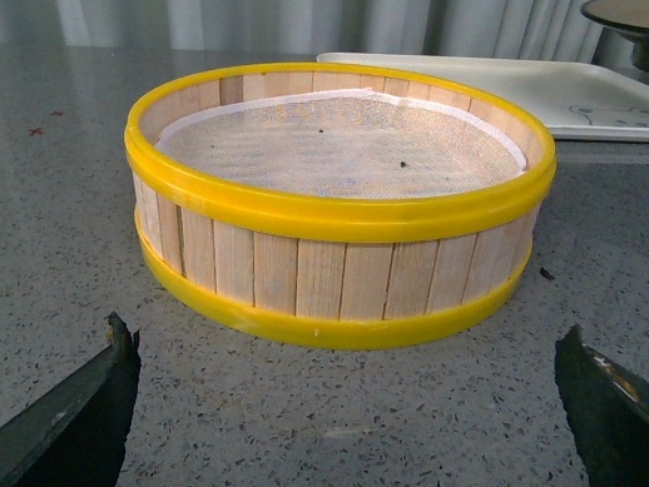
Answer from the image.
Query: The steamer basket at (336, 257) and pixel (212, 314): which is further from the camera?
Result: Pixel (212, 314)
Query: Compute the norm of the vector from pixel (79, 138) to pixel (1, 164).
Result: Approx. 6.7 centimeters
